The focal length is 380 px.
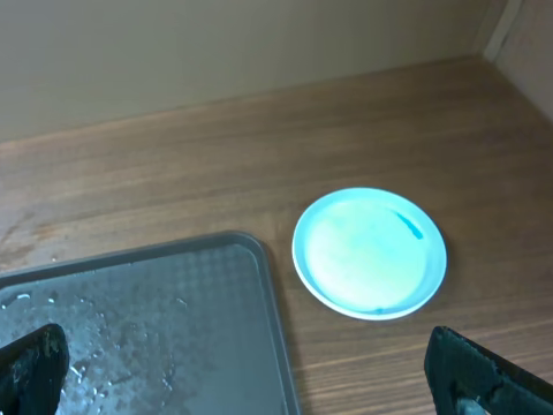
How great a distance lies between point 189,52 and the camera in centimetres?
62.3

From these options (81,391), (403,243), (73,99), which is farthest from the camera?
(73,99)

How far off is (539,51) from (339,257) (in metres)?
0.510

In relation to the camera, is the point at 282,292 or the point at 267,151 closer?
the point at 282,292

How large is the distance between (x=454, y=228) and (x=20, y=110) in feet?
2.405

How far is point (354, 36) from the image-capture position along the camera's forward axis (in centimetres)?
67.6

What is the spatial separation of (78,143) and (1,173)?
0.141 m

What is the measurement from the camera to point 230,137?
65.2 centimetres

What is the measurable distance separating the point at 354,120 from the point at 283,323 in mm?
385

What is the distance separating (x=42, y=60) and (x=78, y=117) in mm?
120

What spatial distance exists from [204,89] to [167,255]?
33.7 centimetres

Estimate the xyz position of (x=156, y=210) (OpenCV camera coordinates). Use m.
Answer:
(-0.185, 0.005, 0.562)

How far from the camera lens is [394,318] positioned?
45.3 cm

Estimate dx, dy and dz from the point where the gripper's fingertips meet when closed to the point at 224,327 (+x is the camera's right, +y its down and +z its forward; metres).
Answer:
(-0.056, 0.111, 0.354)

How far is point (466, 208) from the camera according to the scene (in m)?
0.547

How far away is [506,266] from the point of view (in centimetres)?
49.1

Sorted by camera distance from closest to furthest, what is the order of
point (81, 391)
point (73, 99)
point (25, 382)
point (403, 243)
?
point (25, 382)
point (81, 391)
point (403, 243)
point (73, 99)

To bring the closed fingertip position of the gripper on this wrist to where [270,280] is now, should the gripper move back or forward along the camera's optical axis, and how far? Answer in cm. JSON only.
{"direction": "forward", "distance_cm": 38.2}

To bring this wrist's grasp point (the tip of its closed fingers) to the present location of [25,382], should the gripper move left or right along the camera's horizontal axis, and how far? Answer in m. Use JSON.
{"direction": "left", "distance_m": 0.045}

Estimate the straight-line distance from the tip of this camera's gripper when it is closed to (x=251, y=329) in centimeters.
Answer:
37.0

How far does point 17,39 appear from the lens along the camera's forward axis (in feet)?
1.762

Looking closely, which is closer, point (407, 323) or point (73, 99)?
point (407, 323)

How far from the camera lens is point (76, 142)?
661mm

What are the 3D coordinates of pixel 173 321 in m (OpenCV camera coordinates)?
(-0.128, 0.141, 0.455)

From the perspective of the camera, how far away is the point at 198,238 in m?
0.514

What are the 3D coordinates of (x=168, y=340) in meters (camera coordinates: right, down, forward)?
(-0.130, 0.161, 0.441)

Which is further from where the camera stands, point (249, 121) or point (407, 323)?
point (249, 121)
